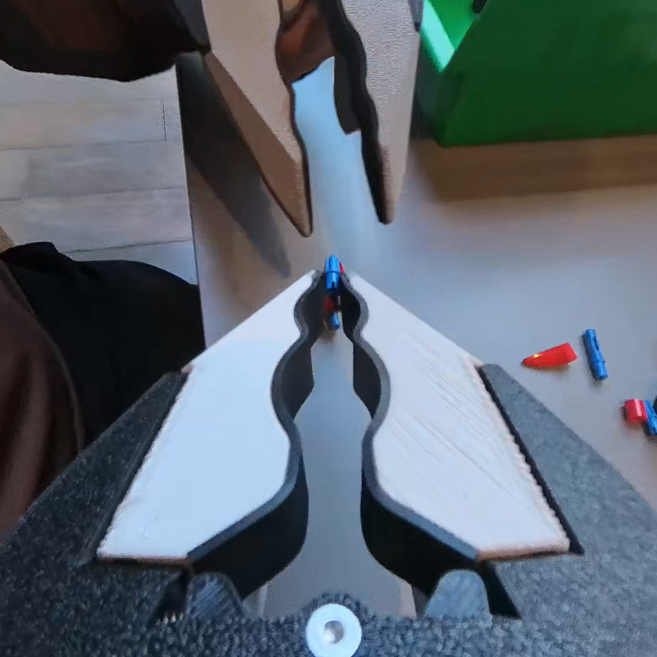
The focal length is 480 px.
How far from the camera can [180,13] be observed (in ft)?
0.487

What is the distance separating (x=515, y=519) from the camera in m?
0.068

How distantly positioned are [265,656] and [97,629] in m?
0.021

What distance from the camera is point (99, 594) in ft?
0.195

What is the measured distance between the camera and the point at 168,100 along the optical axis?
1283mm

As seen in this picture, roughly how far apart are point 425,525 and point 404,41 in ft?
0.510

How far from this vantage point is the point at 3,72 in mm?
1277

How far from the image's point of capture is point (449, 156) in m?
0.274

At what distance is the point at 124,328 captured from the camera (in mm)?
318

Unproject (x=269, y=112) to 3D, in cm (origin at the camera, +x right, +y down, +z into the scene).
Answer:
(-1.8, -6.8, 15.2)

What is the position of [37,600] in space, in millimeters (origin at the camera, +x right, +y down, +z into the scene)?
(-35, 33, 59)

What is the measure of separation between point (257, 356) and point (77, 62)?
0.888 ft

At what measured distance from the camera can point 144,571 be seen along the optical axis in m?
0.062

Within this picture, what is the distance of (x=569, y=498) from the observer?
70 millimetres

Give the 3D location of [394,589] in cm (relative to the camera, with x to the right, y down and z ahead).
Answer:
(2.4, 9.0, 16.5)
